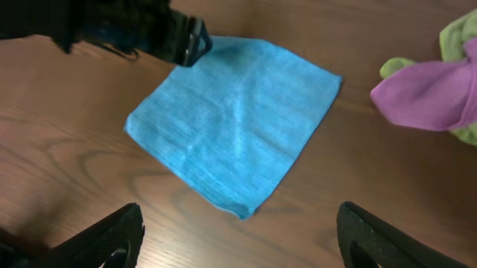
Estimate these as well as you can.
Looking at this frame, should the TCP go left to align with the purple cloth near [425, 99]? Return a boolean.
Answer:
false
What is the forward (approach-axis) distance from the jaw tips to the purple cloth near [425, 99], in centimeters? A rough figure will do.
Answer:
27 cm
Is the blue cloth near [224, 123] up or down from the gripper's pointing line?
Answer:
down
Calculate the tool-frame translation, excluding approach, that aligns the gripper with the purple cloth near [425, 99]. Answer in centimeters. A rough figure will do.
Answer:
27 cm right, then 3 cm down
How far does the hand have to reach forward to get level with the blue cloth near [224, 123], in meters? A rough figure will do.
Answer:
0.32 m
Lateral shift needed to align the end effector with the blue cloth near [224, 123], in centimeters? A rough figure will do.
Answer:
2 cm left
